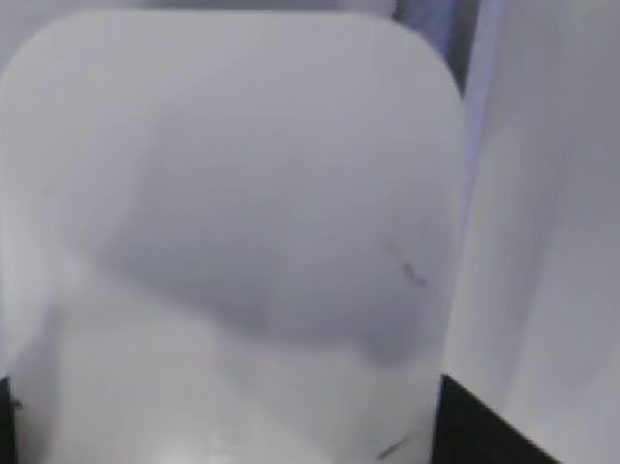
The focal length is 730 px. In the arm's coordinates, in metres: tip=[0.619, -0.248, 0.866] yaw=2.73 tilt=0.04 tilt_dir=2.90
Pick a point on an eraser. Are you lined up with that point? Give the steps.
Eraser: pixel (224, 328)
Going straight down, the gripper lands at: (220, 423)
Offset right in the picture ≈ -0.001 m
Offset up in the picture ≈ 0.025 m
Picture right, in the arm's axes = (cos(yaw), sin(yaw)) = (cos(2.73), sin(2.73)) = (-0.916, 0.400)
Picture up, in the arm's axes = (-sin(yaw), cos(yaw)) = (-0.400, -0.916)
Move = offset right * picture right + offset up * picture up = -0.001 * (-0.916, 0.400) + 0.025 * (-0.400, -0.916) = (-0.009, -0.023) m
Target = tip + move = (0.619, -0.248) + (-0.009, -0.023) = (0.610, -0.271) m
Length of the move = sqrt((-0.009)^2 + (-0.023)^2) = 0.025 m
Lined up (within 0.02 m)? 0.025 >= 0.02, so no
